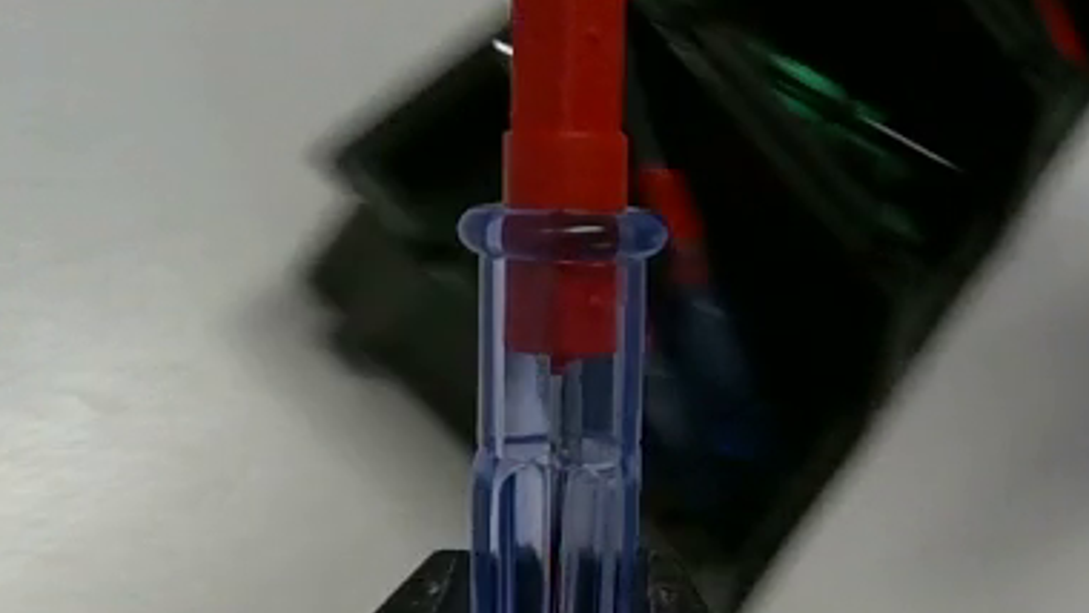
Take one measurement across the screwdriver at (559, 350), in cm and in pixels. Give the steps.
Actual size ≈ 1.9 cm
Edges: (479, 352), (642, 349)
Size in the image = √((642 − 479)² + (352 − 349)²) = 163 px
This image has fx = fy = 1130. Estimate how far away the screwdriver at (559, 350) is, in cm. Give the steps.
Depth = focal length × actual size ÷ size in the image = 1130 × 1.9 ÷ 163 = 13.2 cm
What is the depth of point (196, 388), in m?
0.316
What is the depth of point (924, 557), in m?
0.428
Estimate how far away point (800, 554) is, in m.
0.401
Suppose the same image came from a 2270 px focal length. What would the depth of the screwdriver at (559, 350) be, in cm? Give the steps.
Depth = focal length × actual size ÷ size in the image = 2270 × 1.9 ÷ 163 = 26.5 cm
